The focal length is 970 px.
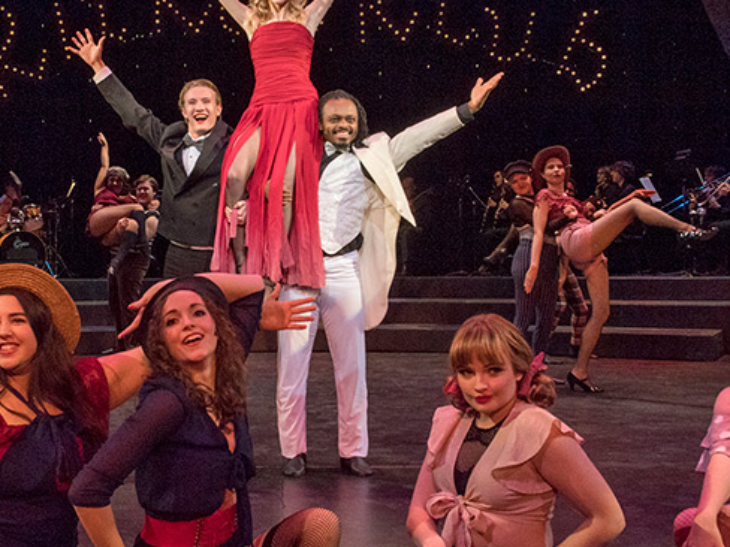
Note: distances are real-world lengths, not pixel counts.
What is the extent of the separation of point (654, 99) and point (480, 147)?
200cm

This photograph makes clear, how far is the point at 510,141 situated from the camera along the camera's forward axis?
37.8 feet

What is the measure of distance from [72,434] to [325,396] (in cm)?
373

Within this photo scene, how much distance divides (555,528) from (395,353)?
5192mm

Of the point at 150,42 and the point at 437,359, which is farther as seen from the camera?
the point at 150,42

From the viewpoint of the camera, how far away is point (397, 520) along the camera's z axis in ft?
9.95

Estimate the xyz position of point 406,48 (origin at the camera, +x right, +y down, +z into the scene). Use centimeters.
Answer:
(47, -260, 1122)

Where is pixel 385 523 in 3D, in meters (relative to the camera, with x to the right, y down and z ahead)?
(0.06, 0.77, 2.99)

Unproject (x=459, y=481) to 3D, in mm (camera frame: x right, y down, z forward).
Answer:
(208, 461, 2158)

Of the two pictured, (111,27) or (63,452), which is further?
(111,27)

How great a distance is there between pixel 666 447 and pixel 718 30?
780 cm

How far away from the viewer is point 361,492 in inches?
134

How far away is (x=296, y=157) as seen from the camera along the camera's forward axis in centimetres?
368

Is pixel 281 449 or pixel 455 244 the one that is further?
pixel 455 244

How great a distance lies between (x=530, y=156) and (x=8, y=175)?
6205mm

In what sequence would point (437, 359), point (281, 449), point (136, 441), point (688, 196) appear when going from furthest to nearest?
point (688, 196) → point (437, 359) → point (281, 449) → point (136, 441)

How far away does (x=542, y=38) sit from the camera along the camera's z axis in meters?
11.1

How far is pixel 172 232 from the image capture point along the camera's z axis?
390cm

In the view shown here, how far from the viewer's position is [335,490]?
11.2 feet

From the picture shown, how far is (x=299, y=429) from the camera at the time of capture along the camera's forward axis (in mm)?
3663

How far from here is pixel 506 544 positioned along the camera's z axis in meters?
2.07

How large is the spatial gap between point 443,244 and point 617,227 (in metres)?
6.41

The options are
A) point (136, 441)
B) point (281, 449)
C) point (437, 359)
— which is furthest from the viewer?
point (437, 359)
